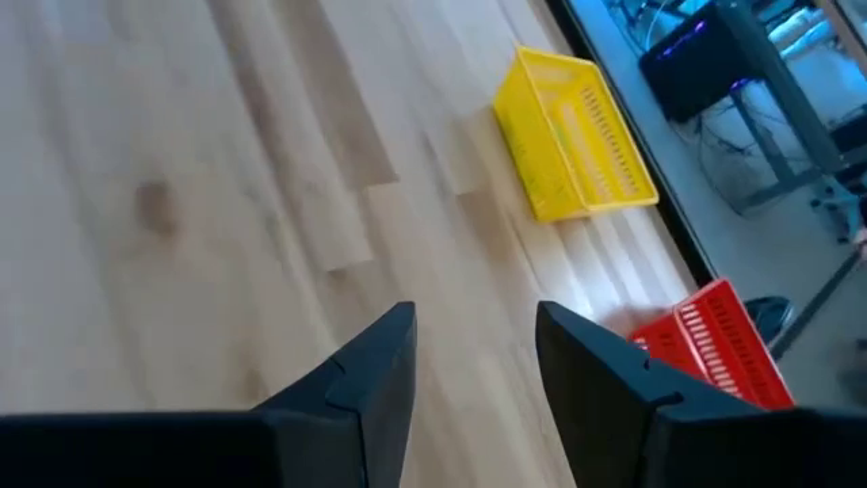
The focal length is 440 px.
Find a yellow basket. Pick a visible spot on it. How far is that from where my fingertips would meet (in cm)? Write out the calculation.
Where the fingertips would meet: at (486, 320), depth ≈ 10.9 cm
Yellow basket: at (594, 163), depth ≈ 43.3 cm
Ahead = object depth − fingertip depth = 43.3 − 10.9 = 32.4 cm
Right of the fingertips ≈ 13.8 cm
Down from the fingertips ≈ -9.9 cm
Straight-line distance = √(ahead² + right² + down²) = √(32.4² + 13.8² + (-9.9)²) = 36.6 cm
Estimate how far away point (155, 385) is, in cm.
20.1
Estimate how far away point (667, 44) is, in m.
2.714
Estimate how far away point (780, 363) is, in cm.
231.9
